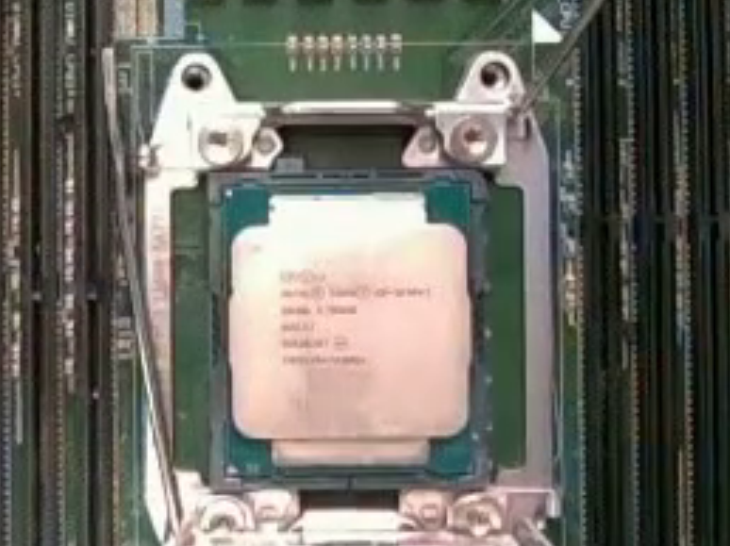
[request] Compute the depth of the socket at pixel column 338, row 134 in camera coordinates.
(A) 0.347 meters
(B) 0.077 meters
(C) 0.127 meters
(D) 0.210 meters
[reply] (D)
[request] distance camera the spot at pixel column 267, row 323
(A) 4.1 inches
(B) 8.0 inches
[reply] (B)
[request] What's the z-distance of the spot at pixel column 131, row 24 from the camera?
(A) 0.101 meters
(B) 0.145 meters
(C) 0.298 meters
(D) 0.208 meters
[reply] (D)
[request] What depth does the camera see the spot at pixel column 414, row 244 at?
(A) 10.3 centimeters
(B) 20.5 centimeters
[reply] (B)
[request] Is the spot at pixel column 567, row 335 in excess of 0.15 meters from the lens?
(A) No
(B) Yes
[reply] (B)
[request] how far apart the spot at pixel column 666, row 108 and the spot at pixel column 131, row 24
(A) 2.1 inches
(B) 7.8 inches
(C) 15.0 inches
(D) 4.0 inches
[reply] (D)
